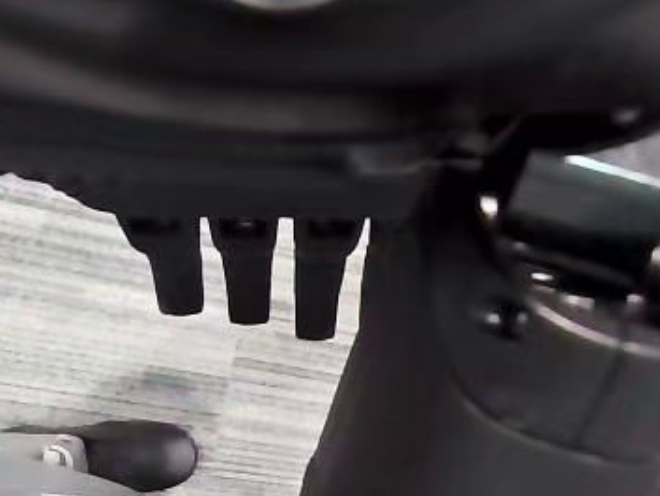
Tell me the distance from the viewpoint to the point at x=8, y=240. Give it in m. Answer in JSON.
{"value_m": 0.582}

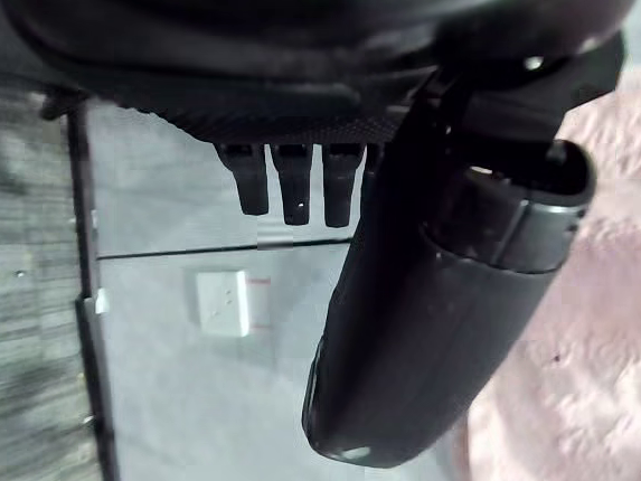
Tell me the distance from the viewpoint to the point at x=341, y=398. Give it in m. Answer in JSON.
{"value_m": 0.061}

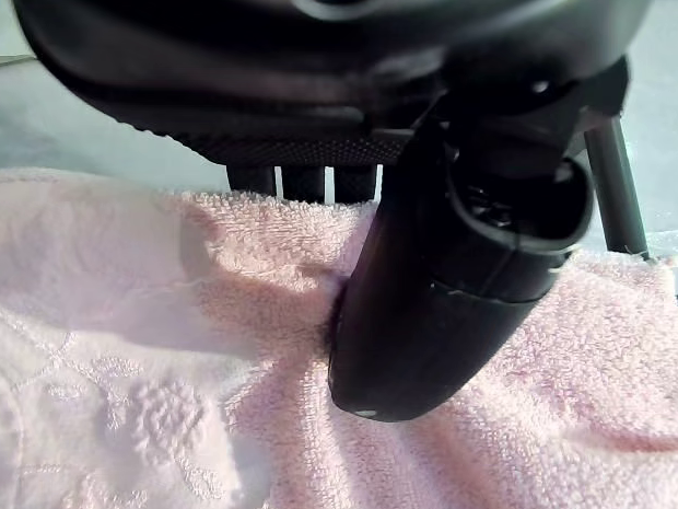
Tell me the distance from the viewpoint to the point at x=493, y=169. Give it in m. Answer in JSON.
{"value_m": 0.051}

